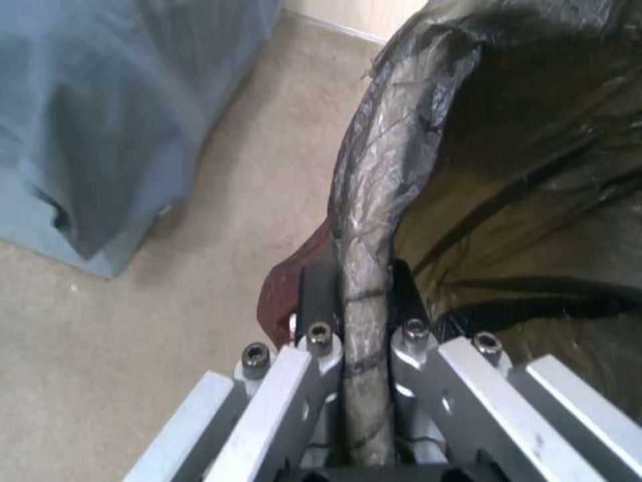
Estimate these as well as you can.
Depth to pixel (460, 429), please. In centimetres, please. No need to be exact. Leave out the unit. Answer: 8
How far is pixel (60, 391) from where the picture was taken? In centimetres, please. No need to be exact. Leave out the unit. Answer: 36
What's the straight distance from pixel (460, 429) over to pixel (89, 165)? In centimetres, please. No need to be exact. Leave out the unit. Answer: 35
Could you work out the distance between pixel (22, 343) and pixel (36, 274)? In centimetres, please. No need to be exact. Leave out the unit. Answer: 8
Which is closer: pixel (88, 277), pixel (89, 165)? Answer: pixel (89, 165)
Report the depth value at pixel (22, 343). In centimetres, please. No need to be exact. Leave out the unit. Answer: 38
